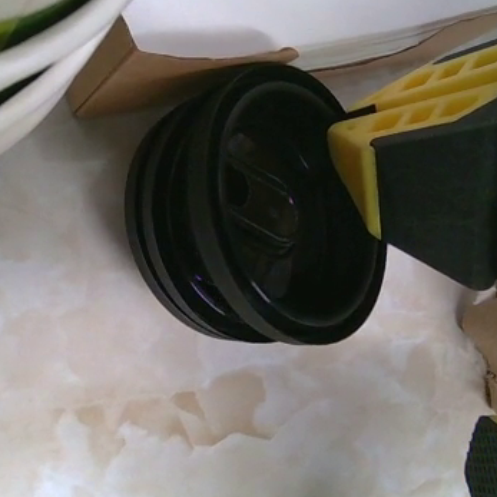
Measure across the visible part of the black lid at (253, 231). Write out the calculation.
True size ≈ 8.2 cm
Edge pixels: (210, 88), (287, 343)
Size in the image = sqrt((287 - 210)^2 + (343 - 88)^2) = 266 px
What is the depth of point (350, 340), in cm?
24.7
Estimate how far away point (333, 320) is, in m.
0.180
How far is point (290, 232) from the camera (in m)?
0.204
